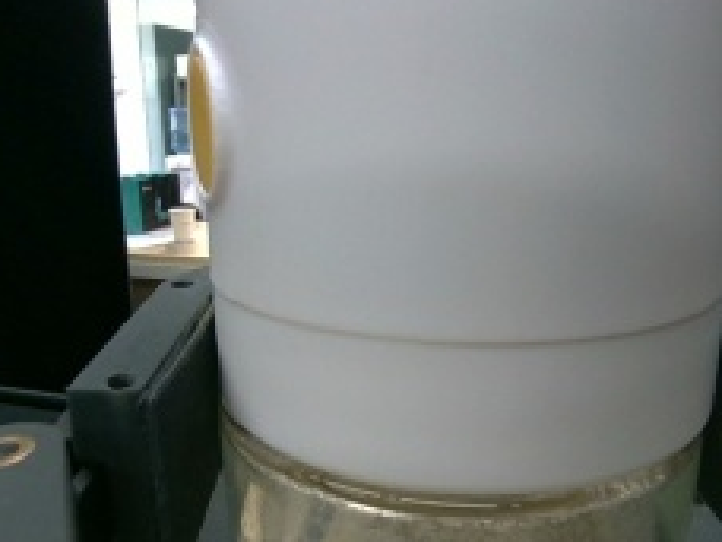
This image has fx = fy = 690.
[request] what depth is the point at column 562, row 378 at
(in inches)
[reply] 2.4
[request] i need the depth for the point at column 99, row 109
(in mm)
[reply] 1213
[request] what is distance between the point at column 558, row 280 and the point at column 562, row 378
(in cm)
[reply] 0.9
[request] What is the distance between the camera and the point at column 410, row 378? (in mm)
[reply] 62
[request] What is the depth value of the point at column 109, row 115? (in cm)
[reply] 120.9
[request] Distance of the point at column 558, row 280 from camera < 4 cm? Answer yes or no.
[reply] No
